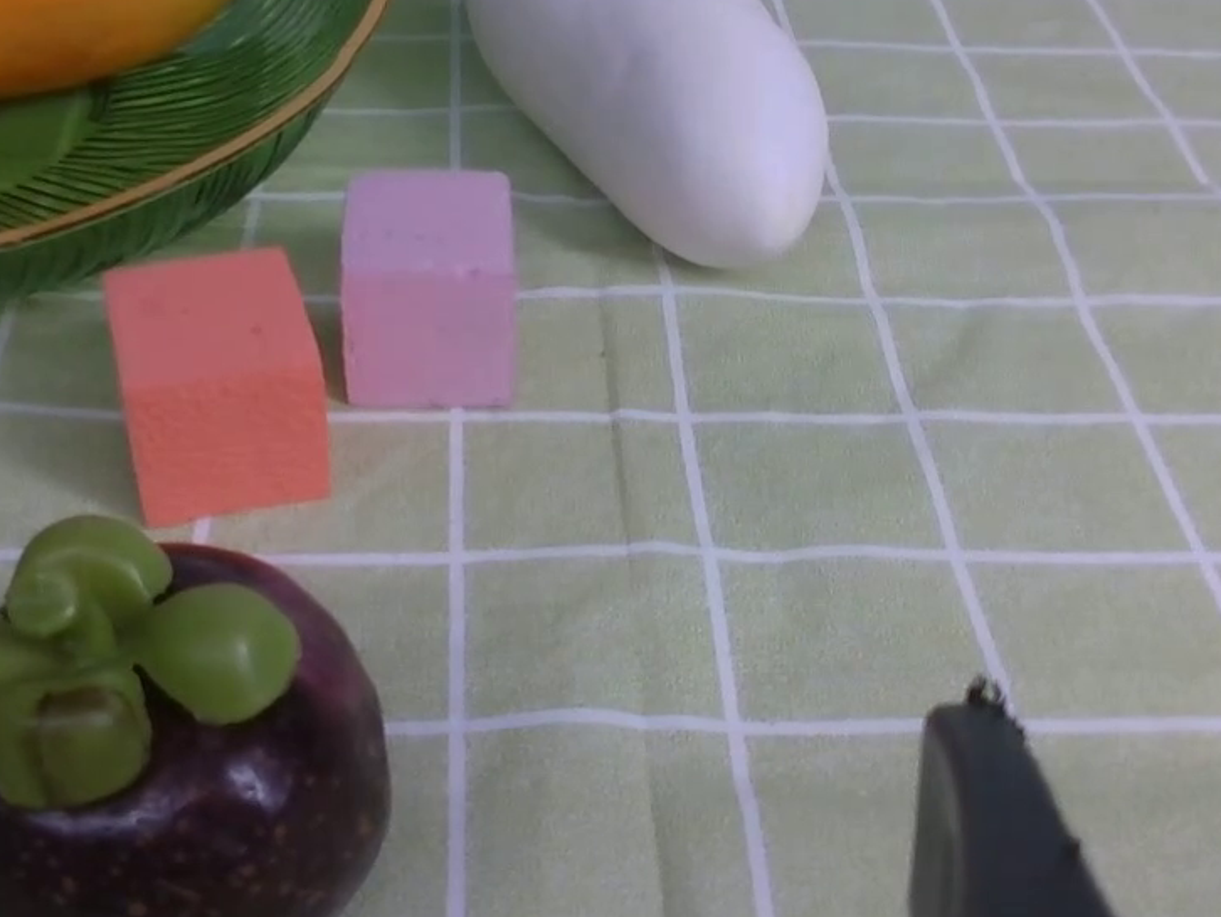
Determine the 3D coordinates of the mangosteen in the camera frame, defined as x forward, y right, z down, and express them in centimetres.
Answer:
(18.9, -5.0, 4.0)
